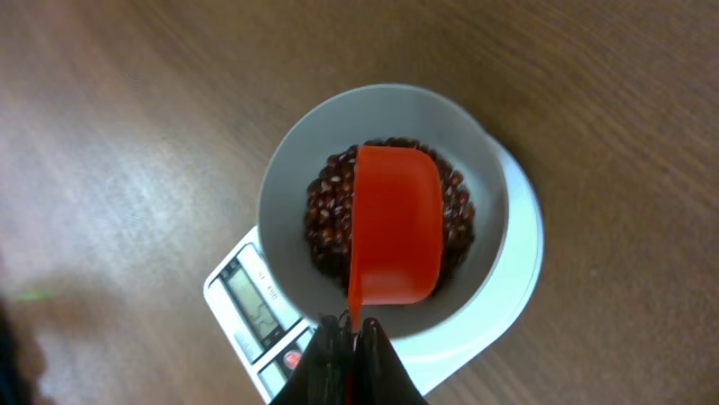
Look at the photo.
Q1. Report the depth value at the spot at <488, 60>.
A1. 0.249 meters

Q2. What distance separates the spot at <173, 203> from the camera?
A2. 0.317 meters

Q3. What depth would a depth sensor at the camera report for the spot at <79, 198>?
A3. 0.357 meters

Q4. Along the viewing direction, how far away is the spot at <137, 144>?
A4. 0.343 meters

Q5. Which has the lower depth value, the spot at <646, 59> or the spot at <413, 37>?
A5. the spot at <646, 59>

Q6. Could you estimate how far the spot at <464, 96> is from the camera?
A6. 0.250 meters

